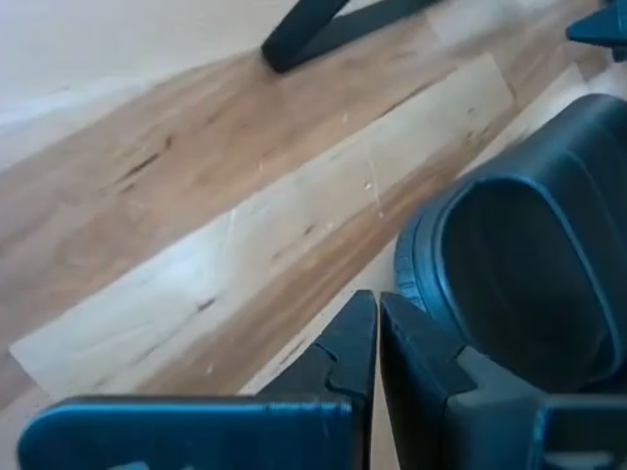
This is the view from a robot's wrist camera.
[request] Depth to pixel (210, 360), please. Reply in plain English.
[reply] The depth of pixel (210, 360) is 12 cm.
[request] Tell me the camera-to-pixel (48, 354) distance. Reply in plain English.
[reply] From the lens, pixel (48, 354) is about 10 cm away.
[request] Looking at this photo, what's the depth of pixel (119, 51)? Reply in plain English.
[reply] From the viewpoint of this photo, pixel (119, 51) is 12 cm away.
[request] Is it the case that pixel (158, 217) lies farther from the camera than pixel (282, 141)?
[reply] no
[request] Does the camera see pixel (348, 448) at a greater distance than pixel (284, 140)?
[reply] no
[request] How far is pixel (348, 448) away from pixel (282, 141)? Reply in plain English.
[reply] The distance separating pixel (348, 448) and pixel (282, 141) is roughly 13 cm.
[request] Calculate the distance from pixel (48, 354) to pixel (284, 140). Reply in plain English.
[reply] The vector from pixel (48, 354) to pixel (284, 140) has a length of 9 cm.
